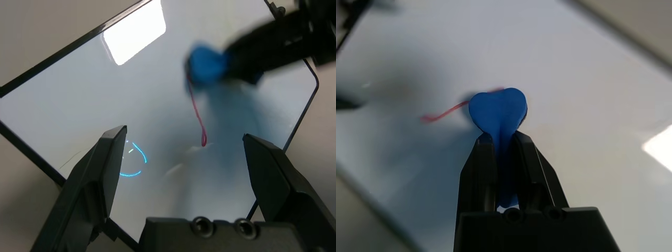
If you measured from the camera, how much farther would the spot at (560, 152) be than the spot at (554, 234)?
A: 6.5 centimeters
B: 10.1 centimeters
Answer: B
Can you tell how far the eraser located at (497, 109) is from the camera?
A: 8.3 centimeters
B: 14.3 centimeters
Answer: B
what depth is the spot at (592, 23) at
A: 16.4 centimeters
B: 35.2 centimeters
Answer: A
Along the viewing direction, how far away is the spot at (380, 147)?
A: 17.7 centimeters
B: 32.2 centimeters
C: 106.3 centimeters
D: 58.5 centimeters
Answer: A
What's the range from the camera to the spot at (607, 128)?
A: 16.2 centimeters
B: 23.1 centimeters
C: 33.0 centimeters
D: 47.1 centimeters
Answer: A
